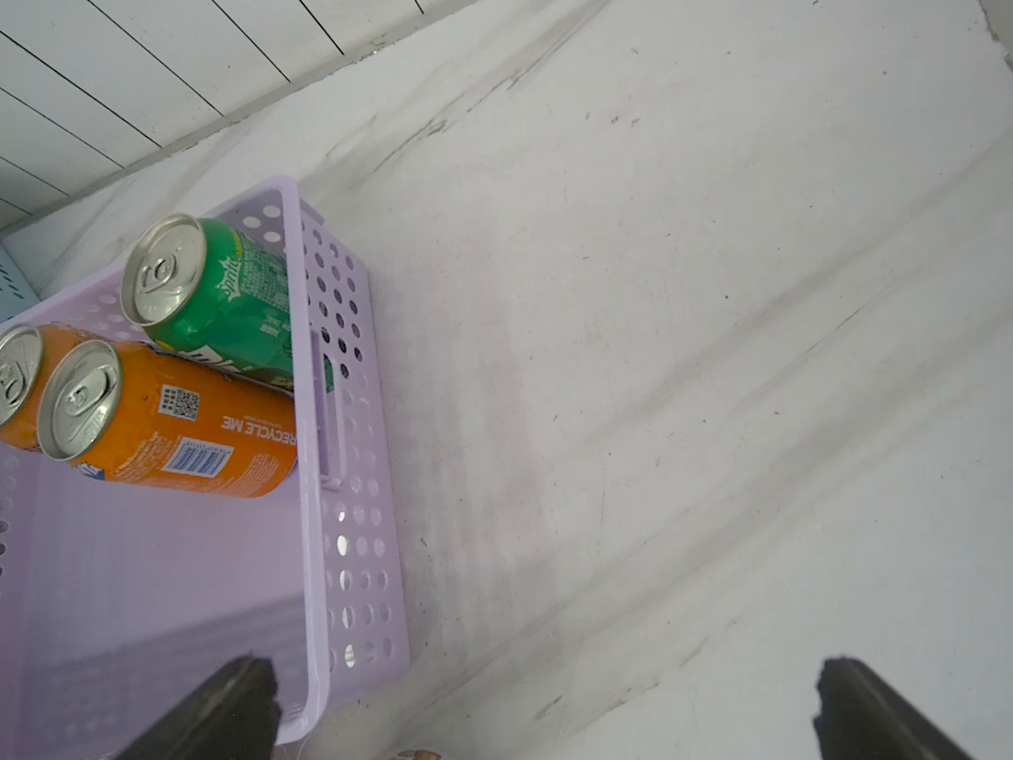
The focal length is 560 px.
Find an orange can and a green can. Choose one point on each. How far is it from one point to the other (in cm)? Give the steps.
Orange can: pixel (145, 418), depth ≈ 26.2 cm
Green can: pixel (207, 281), depth ≈ 26.3 cm
Gap across the image ≈ 6.6 cm
Depth gap = 26.3 - 26.2 = 0.1 cm
Straight-line distance = sqrt(gap across the image^2 + depth gap^2) = sqrt(6.6^2 + 0.1^2) = 6.6 cm
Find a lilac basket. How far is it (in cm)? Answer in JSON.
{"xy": [106, 586], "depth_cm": 38.1}
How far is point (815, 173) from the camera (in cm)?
28.9
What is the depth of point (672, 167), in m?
0.319
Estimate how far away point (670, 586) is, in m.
0.260
